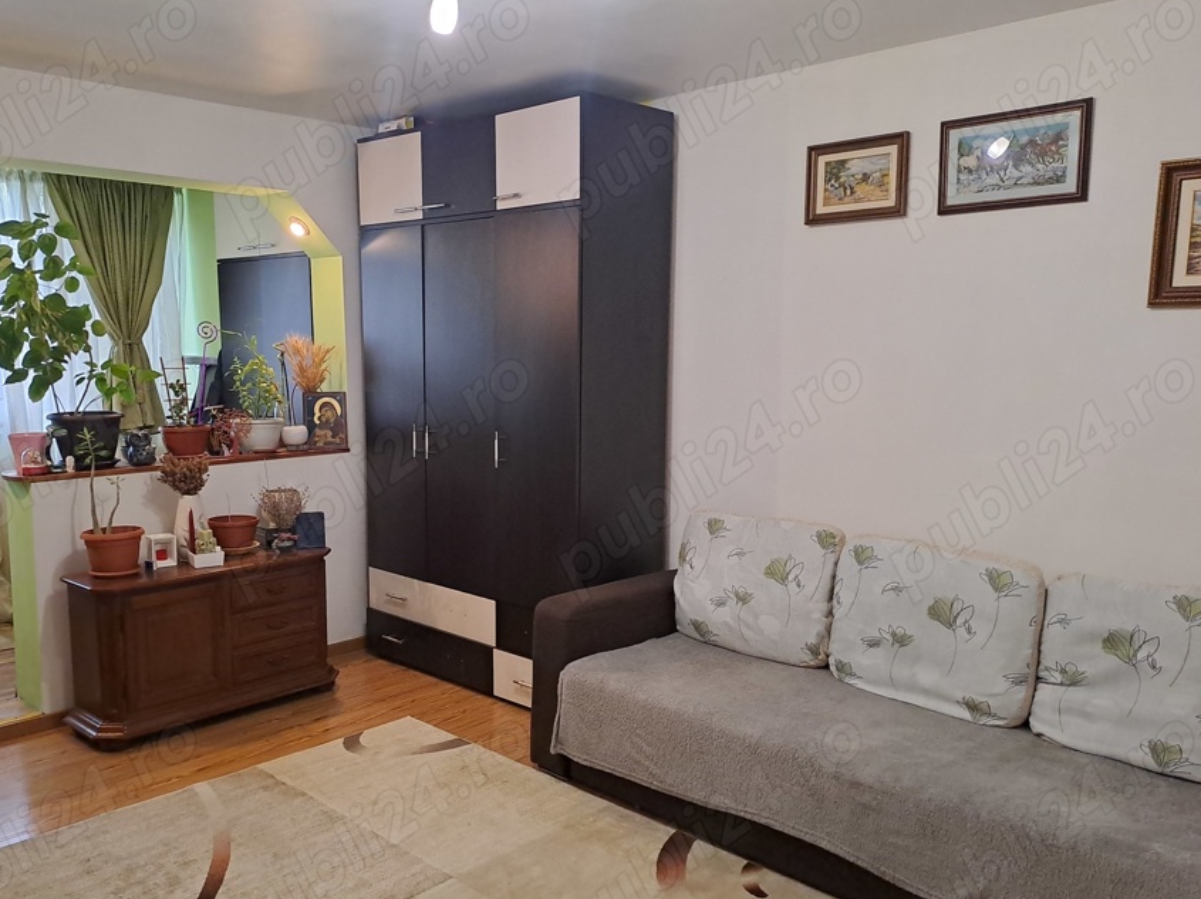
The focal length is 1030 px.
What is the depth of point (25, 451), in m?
3.95
